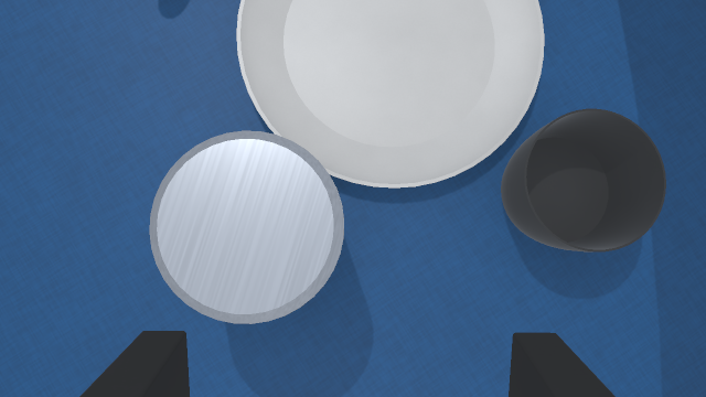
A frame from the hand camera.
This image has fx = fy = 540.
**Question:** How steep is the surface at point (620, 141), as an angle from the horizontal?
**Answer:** 87°

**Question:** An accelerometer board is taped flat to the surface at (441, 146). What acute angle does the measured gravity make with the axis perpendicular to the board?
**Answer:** 22°

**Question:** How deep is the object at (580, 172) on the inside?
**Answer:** 4.8cm

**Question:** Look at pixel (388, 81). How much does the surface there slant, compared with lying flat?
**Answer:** 0°

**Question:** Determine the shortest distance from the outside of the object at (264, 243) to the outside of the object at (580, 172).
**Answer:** 9.2cm

